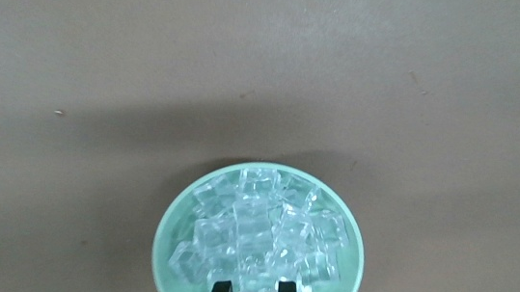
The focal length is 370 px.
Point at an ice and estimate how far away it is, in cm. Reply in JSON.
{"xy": [187, 263], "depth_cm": 25.0}
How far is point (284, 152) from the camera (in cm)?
27.4
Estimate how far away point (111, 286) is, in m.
0.297
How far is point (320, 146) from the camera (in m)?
0.274
